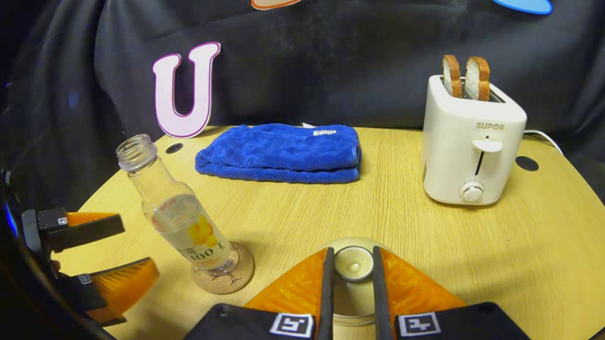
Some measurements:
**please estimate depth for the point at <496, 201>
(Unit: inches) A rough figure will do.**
Approximately 11 in.

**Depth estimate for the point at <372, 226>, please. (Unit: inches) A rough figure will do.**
Approximately 12 in.

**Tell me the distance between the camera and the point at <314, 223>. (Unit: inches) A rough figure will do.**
Approximately 13 in.

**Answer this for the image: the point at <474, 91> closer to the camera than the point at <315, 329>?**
Nope.

